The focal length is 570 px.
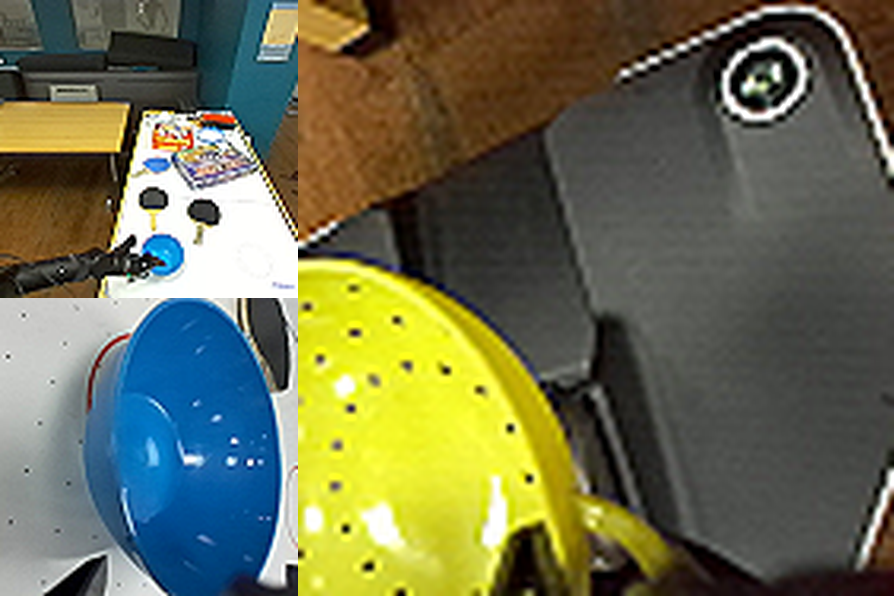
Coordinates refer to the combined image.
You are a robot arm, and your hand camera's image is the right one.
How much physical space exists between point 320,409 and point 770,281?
0.335 metres

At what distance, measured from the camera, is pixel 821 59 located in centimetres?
40.3

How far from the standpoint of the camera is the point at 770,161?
418 millimetres

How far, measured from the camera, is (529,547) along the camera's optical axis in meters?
0.122

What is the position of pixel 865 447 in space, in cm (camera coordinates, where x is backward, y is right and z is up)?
(-40.0, 17.2, -9.7)

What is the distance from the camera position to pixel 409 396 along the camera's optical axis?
6.08 inches

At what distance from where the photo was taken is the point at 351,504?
0.525 ft

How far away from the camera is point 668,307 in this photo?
444 millimetres

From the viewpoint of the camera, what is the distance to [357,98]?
86.7 cm

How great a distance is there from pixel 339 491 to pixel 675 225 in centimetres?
33.3

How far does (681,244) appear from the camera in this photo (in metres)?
0.441

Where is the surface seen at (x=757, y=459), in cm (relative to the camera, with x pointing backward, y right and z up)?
(-42.3, 11.1, -11.4)

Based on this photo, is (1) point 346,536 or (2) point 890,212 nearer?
(1) point 346,536

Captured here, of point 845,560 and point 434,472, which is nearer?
point 434,472

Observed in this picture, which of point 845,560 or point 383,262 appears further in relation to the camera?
point 383,262

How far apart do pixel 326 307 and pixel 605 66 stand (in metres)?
0.663

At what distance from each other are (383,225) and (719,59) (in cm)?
34.4
